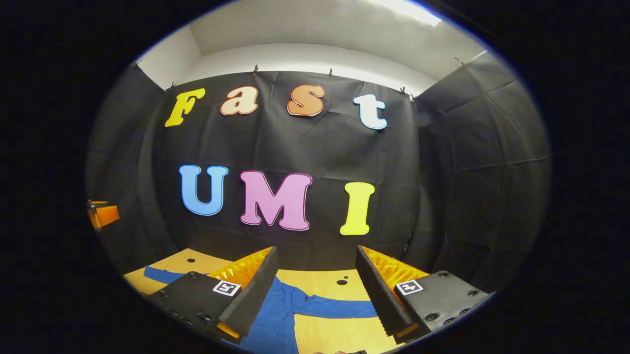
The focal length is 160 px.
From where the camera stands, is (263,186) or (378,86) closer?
(263,186)

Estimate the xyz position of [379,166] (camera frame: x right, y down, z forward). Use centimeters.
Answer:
(34.3, -8.7, 80.4)

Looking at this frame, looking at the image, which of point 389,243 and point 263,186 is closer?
point 263,186

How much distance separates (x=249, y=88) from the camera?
2.427 ft

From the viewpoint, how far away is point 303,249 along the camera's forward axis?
2.457 ft

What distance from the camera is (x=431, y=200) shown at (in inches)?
28.98

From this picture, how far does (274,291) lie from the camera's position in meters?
0.512

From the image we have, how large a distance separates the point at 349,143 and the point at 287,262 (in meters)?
0.799

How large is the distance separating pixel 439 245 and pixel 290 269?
861 millimetres

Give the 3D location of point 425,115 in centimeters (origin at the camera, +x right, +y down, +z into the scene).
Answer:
(76.0, -52.1, 81.2)

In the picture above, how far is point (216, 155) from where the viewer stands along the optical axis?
27.81 inches

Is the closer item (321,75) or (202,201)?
(202,201)

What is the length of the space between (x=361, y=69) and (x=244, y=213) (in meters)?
1.417

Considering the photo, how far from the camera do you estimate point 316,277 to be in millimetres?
692

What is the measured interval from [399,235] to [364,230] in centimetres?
26.5

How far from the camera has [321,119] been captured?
0.778m

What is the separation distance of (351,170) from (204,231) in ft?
2.957

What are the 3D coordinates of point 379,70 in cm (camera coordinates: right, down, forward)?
(53.6, -106.5, 93.6)

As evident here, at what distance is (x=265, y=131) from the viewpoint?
28.60 inches

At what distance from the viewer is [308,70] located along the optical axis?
852 millimetres

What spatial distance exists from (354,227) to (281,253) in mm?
417
